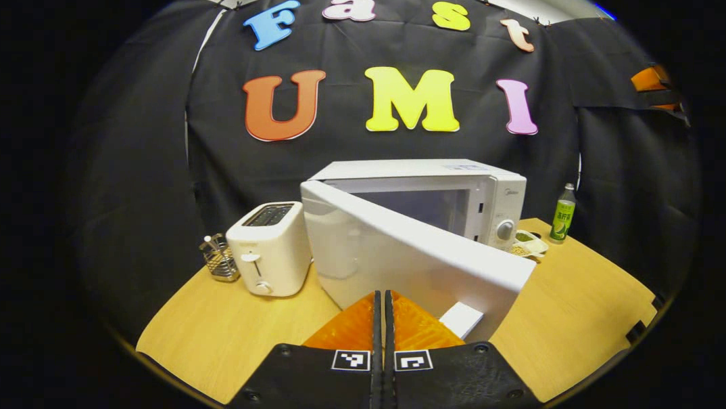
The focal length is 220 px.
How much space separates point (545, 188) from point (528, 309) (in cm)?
73.4

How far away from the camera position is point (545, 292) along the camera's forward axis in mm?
281

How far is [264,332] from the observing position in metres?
0.269

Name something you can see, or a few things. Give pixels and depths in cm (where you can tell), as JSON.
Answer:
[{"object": "table", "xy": [566, 305]}, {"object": "door", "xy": [397, 252], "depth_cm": 15.0}, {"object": "microwave", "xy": [498, 191], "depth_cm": 31.0}]

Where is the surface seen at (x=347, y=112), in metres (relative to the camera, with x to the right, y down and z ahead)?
(-0.059, -0.341, 0.641)

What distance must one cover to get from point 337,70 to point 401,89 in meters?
0.237

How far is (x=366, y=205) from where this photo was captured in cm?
20.4

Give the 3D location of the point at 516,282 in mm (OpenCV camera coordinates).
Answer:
(76, 46, 81)

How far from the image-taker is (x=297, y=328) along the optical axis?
286 mm

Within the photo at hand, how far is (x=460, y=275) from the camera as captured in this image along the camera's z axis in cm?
10.7

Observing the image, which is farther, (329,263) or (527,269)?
(329,263)

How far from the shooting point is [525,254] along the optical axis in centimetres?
40.9

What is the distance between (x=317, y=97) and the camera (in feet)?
2.028

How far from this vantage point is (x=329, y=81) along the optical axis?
0.609 metres

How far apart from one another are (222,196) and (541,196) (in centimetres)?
128.5

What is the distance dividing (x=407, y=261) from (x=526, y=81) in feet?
3.306

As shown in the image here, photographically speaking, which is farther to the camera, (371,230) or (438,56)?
(438,56)
